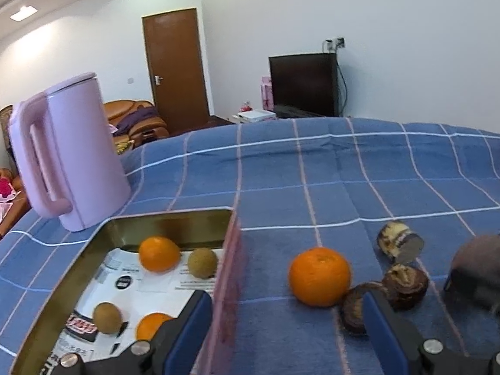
(1) Please work out how wide the orange at (318, 274) is. (Unit: millimeters) A rough figure will do.
Solution: I'd estimate 44 millimeters.
(2) Is the pink kettle or the orange at (318, 274) the nearer one?
Solution: Looks like the orange.
